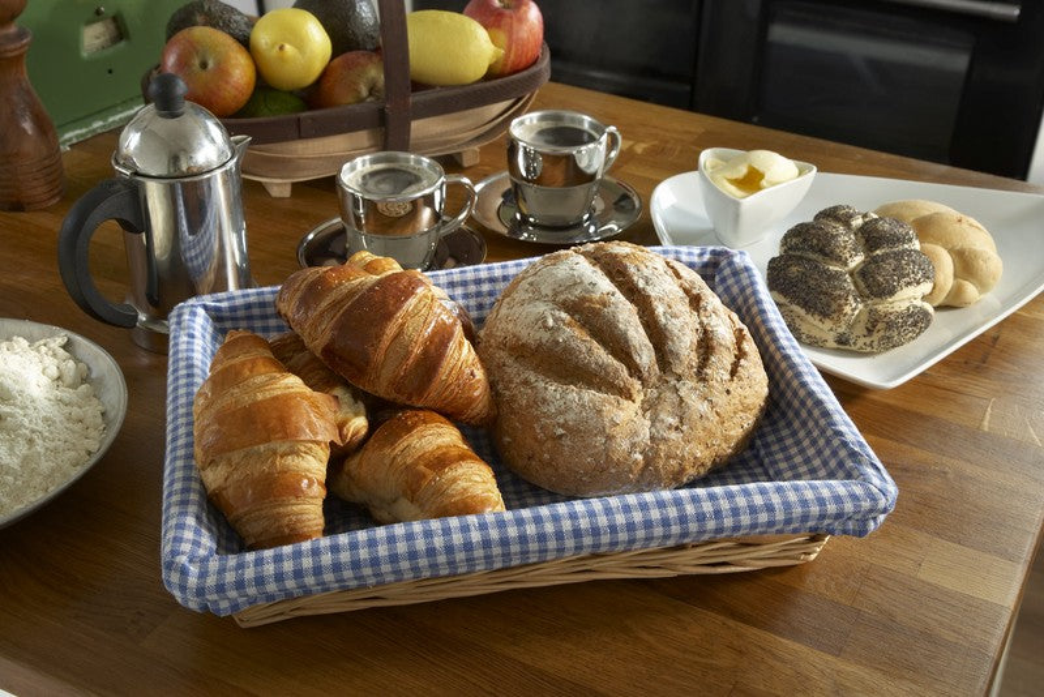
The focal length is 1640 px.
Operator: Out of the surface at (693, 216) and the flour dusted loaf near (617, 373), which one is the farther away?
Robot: the surface at (693, 216)
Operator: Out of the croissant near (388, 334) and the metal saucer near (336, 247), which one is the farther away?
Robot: the metal saucer
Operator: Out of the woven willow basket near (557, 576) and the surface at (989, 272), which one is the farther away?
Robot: the surface at (989, 272)
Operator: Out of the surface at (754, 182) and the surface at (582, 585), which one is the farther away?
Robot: the surface at (754, 182)
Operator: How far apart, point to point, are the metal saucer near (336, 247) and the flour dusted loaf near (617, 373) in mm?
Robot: about 333 mm
